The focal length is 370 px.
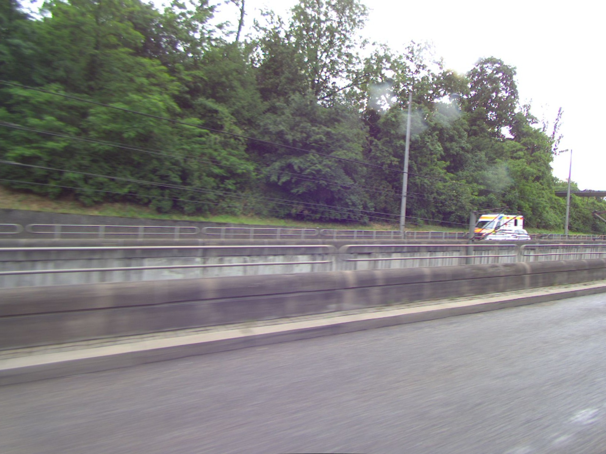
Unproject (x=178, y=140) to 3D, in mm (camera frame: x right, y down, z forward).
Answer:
(-7511, -5050, 23221)

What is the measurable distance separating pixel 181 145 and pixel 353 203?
527 inches

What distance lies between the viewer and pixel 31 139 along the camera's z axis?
69.9 ft

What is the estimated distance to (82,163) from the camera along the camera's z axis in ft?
67.0

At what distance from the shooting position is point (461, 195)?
34660 mm

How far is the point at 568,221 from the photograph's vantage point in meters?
53.5

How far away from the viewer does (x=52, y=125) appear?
20499mm

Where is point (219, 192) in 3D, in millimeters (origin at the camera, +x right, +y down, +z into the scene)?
(-5445, -2194, 24808)

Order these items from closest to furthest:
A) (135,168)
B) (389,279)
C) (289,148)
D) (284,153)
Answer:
1. (389,279)
2. (135,168)
3. (284,153)
4. (289,148)

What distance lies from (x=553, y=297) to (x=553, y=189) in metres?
65.2

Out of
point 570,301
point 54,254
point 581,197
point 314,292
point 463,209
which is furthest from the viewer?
point 581,197

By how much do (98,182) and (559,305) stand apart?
2196 centimetres

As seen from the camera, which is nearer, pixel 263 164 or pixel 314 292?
pixel 314 292

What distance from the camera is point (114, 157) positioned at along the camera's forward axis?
21.9 metres

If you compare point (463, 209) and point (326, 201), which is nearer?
point (326, 201)

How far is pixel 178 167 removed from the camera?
22.5 metres

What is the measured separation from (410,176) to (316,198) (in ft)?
27.5

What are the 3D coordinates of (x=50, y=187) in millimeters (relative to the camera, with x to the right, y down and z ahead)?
(-12844, -1960, 19864)

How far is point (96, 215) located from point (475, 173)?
35.3 meters

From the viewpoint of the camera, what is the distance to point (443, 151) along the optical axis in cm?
3803

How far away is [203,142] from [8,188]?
458 inches

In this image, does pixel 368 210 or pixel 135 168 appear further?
pixel 368 210

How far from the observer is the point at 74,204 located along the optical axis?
20408 millimetres
